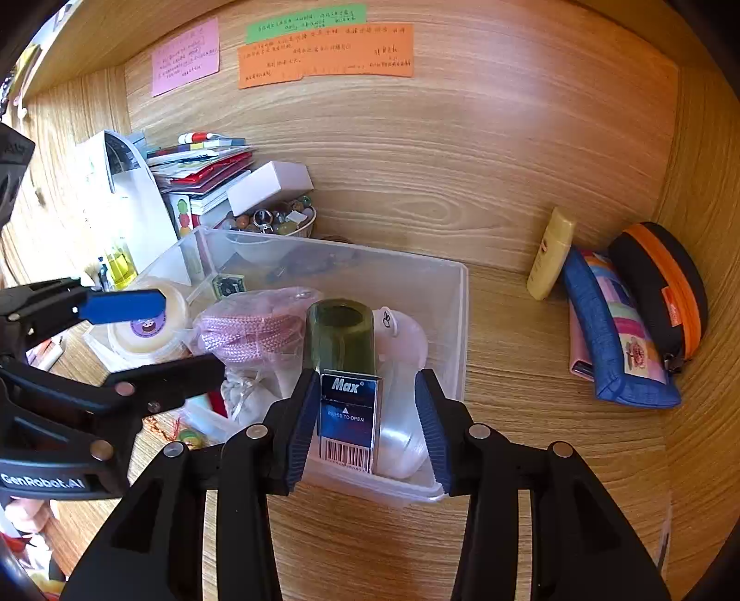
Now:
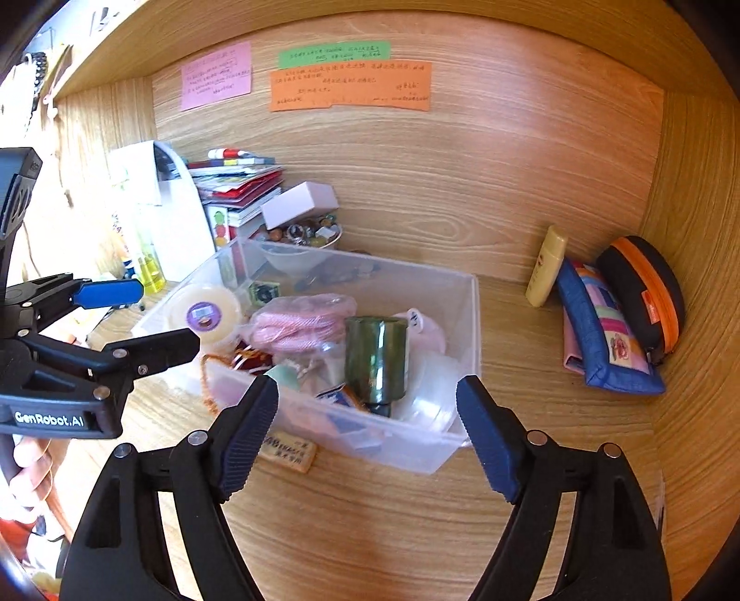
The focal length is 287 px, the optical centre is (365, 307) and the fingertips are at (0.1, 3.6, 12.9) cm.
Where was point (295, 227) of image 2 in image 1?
[264, 213]
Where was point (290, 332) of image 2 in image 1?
[233, 339]
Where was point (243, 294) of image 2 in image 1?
[207, 288]
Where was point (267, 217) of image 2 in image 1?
[233, 204]
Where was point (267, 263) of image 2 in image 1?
[236, 253]
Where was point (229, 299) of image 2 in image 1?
[176, 298]
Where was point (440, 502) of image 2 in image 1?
[412, 540]
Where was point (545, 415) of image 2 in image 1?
[546, 433]
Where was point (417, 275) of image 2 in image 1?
[400, 264]
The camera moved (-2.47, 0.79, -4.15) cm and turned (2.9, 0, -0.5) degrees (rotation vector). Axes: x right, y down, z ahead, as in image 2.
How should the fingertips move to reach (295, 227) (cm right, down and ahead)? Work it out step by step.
In image 1: (264, 213)
Lens distortion: too large to triangulate
Depth ~ 32.6 cm
Right of the camera ~ -8.4 cm
Down from the camera ~ -9.5 cm
From the fingertips = (right, down, depth) - fingertips = (-8.4, -9.5, 32.6) - (0.1, 3.6, 12.9) = (-8.5, -13.1, 19.7) cm
Would closing now pinch that exact spot? no
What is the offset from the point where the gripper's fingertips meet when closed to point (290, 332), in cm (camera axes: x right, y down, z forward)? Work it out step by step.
In image 1: (233, 339)
Lens distortion: too large to triangulate
Depth ~ 19.5 cm
Right of the camera = (x - centre x) * depth / focal length = (290 - 365) * 19.5 / 287 = -5.1 cm
Down from the camera = (y - centre y) * depth / focal length = (332 - 307) * 19.5 / 287 = 1.7 cm
From the fingertips = (right, down, depth) - fingertips = (-5.1, 1.7, 19.5) - (0.1, 3.6, 12.9) = (-5.2, -1.9, 6.6) cm
Would closing now pinch that exact spot? no
